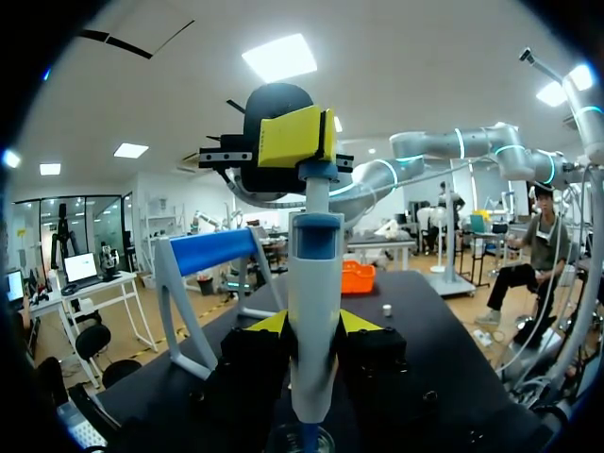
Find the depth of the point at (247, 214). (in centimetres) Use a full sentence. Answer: The camera sees the point at (247, 214) at a depth of 633.9 centimetres.
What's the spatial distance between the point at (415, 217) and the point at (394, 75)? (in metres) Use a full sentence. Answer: The estimated distance from the point at (394, 75) to the point at (415, 217) is 3.969 metres.
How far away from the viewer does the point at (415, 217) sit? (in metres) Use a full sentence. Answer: The point at (415, 217) is at a depth of 4.875 metres.
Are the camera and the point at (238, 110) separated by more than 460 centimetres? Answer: No
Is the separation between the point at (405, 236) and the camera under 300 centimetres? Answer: Yes
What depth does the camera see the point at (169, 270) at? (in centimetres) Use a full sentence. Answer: Relative to the camera, the point at (169, 270) sits at a depth of 25.2 centimetres.
